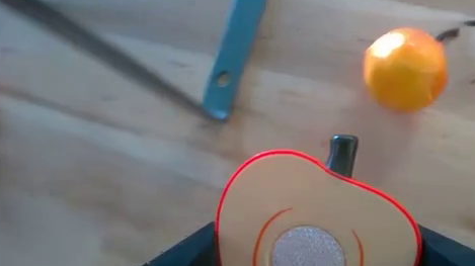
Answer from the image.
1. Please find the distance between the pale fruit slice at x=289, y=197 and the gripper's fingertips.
~27 millimeters.
